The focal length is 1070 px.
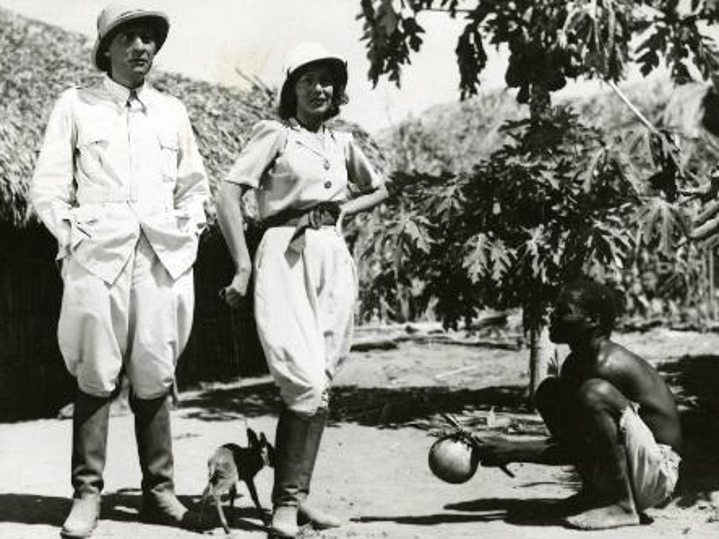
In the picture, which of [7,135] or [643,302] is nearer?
[7,135]

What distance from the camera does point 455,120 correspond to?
65.6ft

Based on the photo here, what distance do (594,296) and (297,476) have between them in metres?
1.28

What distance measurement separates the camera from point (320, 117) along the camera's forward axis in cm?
414

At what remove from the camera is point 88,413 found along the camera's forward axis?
3.82 metres

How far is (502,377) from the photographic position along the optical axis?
939 centimetres

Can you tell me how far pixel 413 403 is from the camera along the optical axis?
790 cm

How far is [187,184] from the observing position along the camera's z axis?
161 inches

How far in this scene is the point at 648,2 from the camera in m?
6.82

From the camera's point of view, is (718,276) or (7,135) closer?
(7,135)

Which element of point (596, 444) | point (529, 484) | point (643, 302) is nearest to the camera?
point (596, 444)

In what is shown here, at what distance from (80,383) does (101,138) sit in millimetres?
884

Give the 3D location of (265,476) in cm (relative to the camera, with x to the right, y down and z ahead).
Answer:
(-47, 103, 530)

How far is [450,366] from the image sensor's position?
411 inches

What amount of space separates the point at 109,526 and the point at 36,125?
4.57 meters

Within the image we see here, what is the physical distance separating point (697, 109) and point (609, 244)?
11134 millimetres

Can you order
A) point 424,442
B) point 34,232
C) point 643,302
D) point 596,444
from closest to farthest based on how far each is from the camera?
point 596,444, point 424,442, point 34,232, point 643,302

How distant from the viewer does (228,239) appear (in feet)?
13.0

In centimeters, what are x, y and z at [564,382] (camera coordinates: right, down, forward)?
(78, 43, 406)

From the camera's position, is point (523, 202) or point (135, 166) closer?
point (135, 166)

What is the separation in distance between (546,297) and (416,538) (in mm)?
3141

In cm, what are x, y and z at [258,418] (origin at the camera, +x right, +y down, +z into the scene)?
(-71, 105, 752)

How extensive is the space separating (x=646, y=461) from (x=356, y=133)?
7397mm
